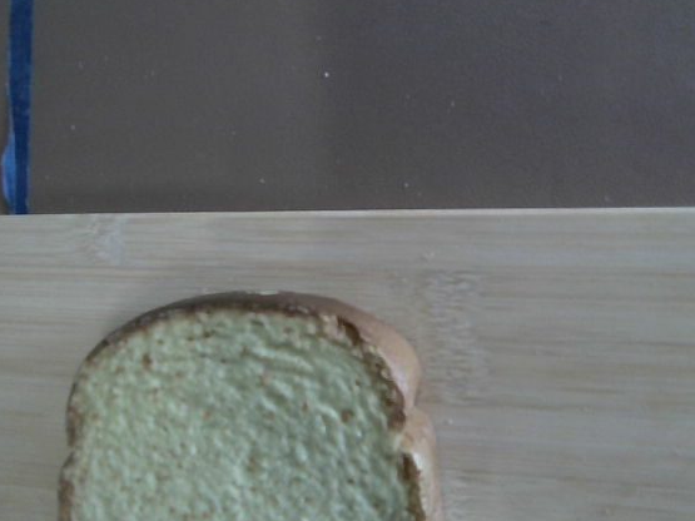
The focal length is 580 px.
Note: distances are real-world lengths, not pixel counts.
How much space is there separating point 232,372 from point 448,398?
61 mm

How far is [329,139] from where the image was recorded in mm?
189

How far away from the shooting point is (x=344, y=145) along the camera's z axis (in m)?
0.188

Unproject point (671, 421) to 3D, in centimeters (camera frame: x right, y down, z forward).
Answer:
(8.6, 4.3, 15.1)

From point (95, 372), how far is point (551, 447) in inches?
5.10

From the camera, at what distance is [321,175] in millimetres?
190

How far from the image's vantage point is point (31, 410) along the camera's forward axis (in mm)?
197

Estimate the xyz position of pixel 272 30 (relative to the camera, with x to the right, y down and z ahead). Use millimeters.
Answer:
(-25, -76, 192)

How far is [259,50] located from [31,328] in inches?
4.74

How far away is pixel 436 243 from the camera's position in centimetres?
16.5

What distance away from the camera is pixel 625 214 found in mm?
154

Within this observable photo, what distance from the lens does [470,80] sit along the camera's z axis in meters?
0.178

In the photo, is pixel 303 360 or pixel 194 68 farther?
pixel 194 68

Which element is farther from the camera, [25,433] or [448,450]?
[25,433]

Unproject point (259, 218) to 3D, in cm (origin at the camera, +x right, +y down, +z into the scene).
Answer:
(-2.7, -1.3, 17.7)

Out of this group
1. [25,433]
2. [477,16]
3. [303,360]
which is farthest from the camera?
[25,433]

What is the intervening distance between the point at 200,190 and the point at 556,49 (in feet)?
0.401

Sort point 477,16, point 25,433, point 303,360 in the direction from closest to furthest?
1. point 303,360
2. point 477,16
3. point 25,433

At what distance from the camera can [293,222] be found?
0.175 m

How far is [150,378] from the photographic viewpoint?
0.162 meters

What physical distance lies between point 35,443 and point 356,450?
0.118 meters

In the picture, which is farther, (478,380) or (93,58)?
(93,58)

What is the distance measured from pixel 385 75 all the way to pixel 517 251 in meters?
0.070
